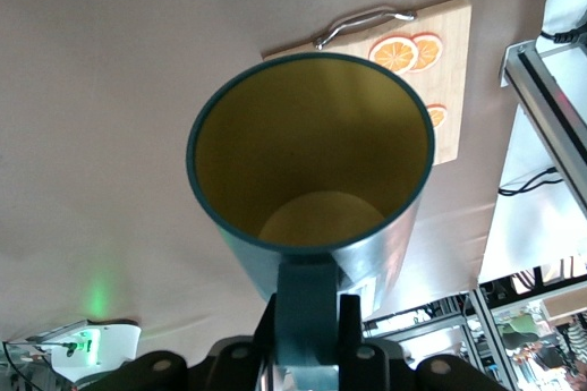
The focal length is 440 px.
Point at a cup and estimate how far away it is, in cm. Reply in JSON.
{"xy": [309, 166], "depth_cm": 20.6}
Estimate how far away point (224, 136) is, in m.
0.163
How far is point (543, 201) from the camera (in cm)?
106.9
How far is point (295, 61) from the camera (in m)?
0.164
